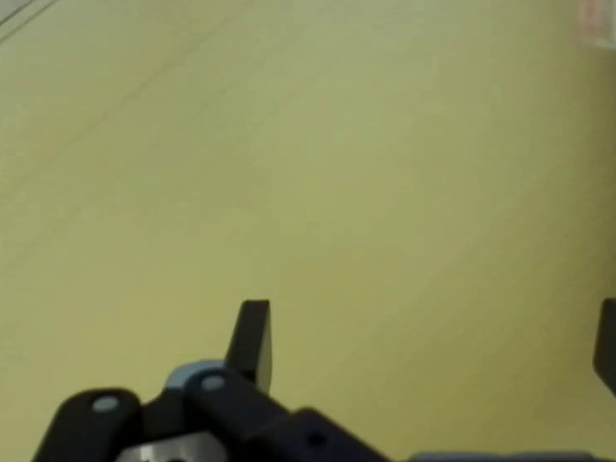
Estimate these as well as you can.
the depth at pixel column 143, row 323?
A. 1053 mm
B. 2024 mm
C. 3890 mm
A. 1053 mm
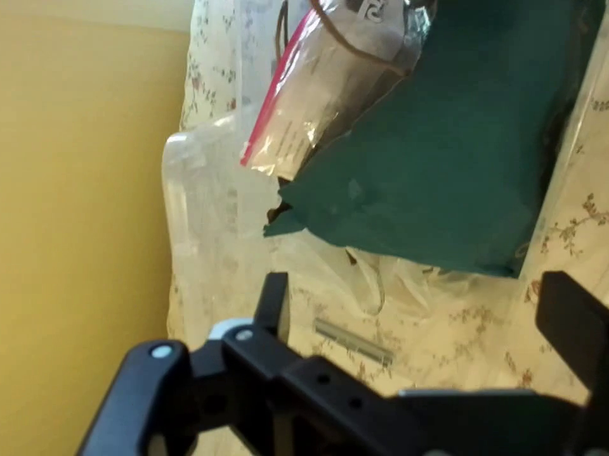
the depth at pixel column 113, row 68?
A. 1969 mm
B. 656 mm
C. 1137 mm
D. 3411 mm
C. 1137 mm
